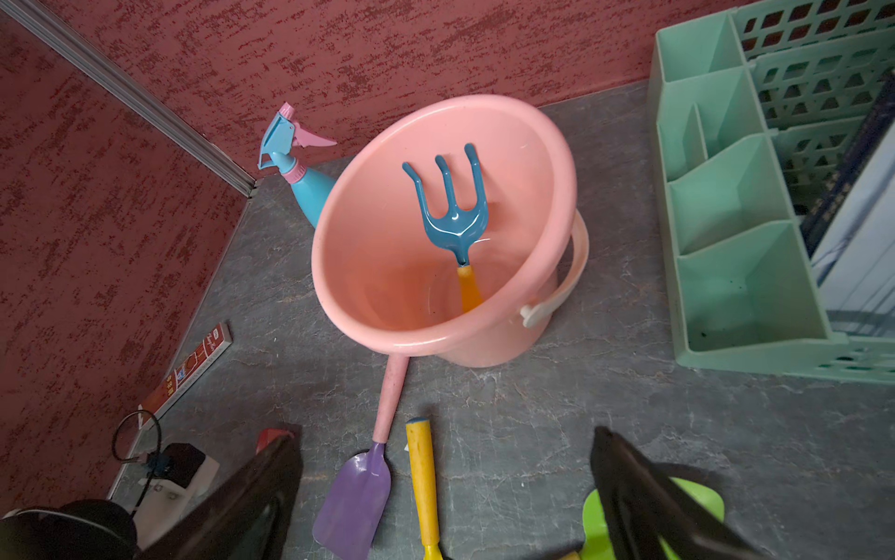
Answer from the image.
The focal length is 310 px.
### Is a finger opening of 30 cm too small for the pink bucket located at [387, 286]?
Nope.

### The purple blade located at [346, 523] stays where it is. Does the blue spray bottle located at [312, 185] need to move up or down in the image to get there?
Down.

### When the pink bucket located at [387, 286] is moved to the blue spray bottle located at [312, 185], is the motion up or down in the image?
Up.

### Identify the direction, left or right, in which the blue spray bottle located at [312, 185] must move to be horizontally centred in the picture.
Right.

